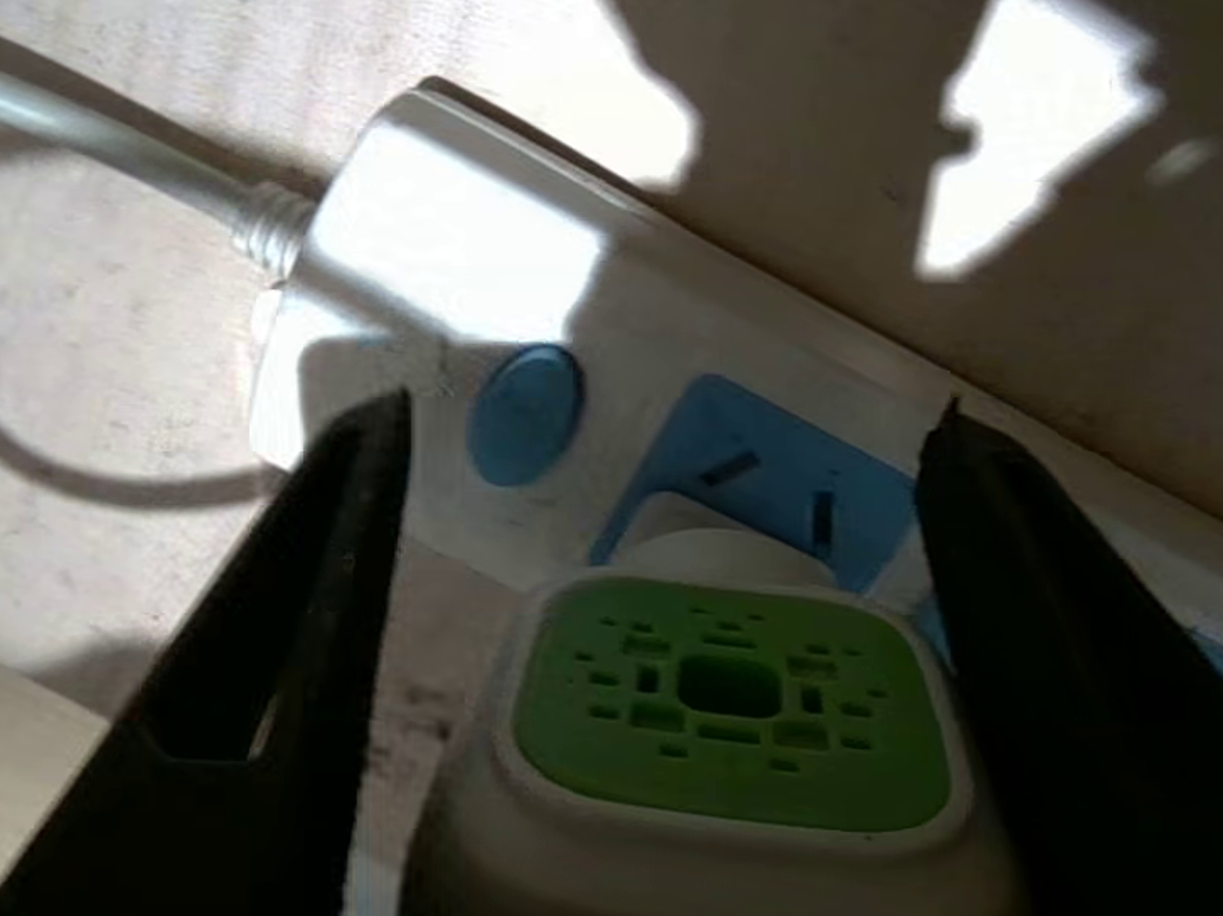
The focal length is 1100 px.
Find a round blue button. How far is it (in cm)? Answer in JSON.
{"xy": [524, 416], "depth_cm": 14.5}
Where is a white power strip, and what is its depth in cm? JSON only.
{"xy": [485, 256], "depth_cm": 14.0}
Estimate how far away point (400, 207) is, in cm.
14.0
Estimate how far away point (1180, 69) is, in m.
0.122
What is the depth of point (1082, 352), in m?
0.136
